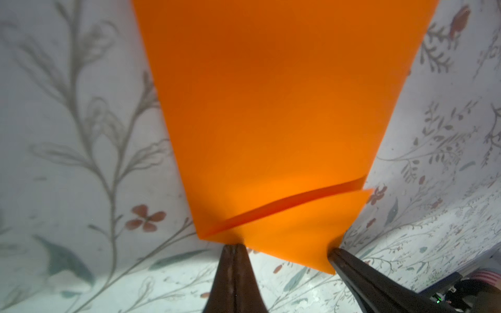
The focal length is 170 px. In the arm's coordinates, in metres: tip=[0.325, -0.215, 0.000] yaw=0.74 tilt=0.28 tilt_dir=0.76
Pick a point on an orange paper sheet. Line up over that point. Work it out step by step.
Orange paper sheet: at (277, 114)
Where the gripper would land: (232, 250)
Error right in the picture ≈ 0.018 m
Error up in the picture ≈ 0.070 m
Picture right, in the arm's axes = (cos(yaw), sin(yaw)) = (cos(0.74), sin(0.74)) = (0.738, 0.674)
Picture up, in the arm's axes = (-sin(yaw), cos(yaw)) = (-0.674, 0.738)
Move = error right × picture right + error up × picture up = 0.018 × (0.738, 0.674) + 0.070 × (-0.674, 0.738) = (-0.034, 0.064) m
Target = tip + move = (0.325, -0.215) + (-0.034, 0.064) = (0.291, -0.151) m
Length of the move = √((-0.034)² + 0.064²) = 0.072 m
Already lined up (within 0.02 m)? 0.072 ≥ 0.02, so no
